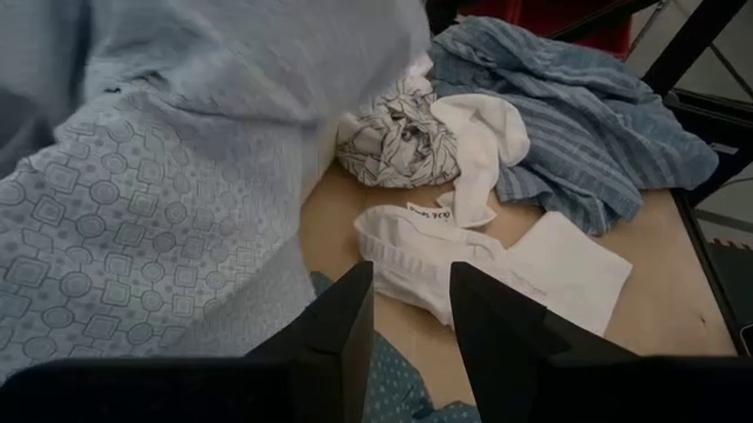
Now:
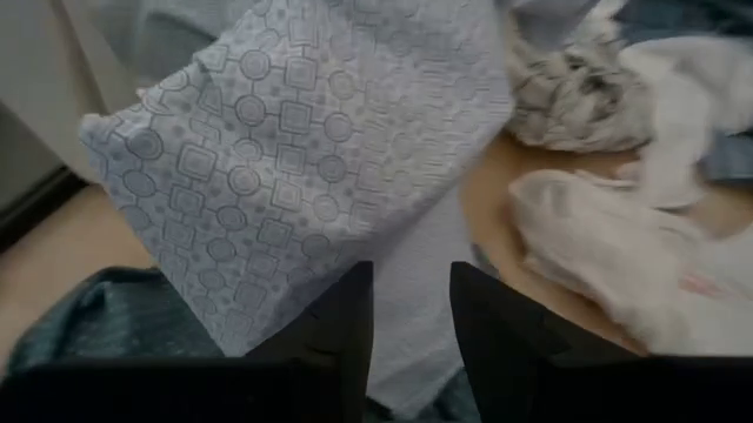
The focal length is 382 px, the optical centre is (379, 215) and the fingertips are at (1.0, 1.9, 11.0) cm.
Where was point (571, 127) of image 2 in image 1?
[398, 168]
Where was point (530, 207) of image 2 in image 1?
[370, 238]
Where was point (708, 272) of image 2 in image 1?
[505, 275]
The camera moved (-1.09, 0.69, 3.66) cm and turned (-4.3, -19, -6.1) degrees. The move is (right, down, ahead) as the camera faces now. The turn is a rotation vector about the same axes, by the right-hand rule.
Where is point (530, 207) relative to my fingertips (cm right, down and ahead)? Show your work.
Same point in image 1: (370, 238)
Lens distortion: small
Without the rotation = (370, 238) rotated by (4.3, 19, 6.1) degrees = (499, 215)
Parallax in x = 499 - 530 = -31 px
Pixels from centre = 499 - 379 = 120 px
Depth = (focal length · move right - pixels from centre · move ahead) / parallax = (382 · (-1.09) - 120 · 3.66) / (-31) = (-416.38 - 439.2) / (-31) = -855.58 / (-31) = 27.6 cm
Right of the camera = (x - centre x) · depth / focal length = (530 - 379) · 27.6 / 382 = 10.9 cm
Down from the camera = (y - centre y) · depth / focal length = (207 - 215) · 27.6 / 382 = -0.6 cm
Offset = (right, down, depth) - fingertips = (10.9, -0.6, 27.6) - (1.0, 1.9, 11.0) = (9.9, -2.5, 16.6) cm
If I closed now, would that point be between the fingertips? no
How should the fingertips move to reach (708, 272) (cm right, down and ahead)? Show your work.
Same point in image 1: (505, 275)
Lens distortion: too large to triangulate
Depth by eye ≈ 25.9 cm
Right of the camera ≈ 22.6 cm
Down from the camera ≈ 3.9 cm
Offset = (right, down, depth) - fingertips = (22.6, 3.9, 25.9) - (1.0, 1.9, 11.0) = (21.6, 2.0, 14.9) cm
If I closed now, would that point be between the fingertips? no
